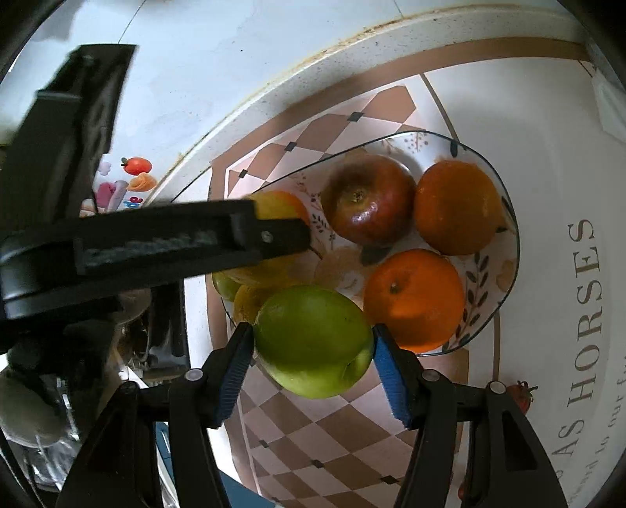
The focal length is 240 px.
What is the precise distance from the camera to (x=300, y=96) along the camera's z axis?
0.792 feet

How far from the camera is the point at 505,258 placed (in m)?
0.11

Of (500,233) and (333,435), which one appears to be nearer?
(500,233)

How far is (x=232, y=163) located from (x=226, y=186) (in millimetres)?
37

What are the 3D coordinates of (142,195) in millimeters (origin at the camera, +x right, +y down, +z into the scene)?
(-373, -155, 422)

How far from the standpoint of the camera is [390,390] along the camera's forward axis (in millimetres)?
80

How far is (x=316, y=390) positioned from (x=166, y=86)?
0.33 metres

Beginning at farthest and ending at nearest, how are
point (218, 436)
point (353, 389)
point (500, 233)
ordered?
point (218, 436) → point (353, 389) → point (500, 233)

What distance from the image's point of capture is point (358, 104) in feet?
0.68

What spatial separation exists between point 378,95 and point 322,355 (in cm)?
23.9

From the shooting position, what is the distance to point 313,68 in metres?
0.20

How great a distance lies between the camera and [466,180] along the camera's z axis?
0.321ft

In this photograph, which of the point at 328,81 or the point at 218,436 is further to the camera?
the point at 218,436

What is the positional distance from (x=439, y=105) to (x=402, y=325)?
191 mm

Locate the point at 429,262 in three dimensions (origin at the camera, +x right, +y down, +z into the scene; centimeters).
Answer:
(6.3, -0.2, 11.8)

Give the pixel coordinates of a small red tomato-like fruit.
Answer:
(520, 393)

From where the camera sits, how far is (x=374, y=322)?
0.13 metres

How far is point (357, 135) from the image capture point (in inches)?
8.09
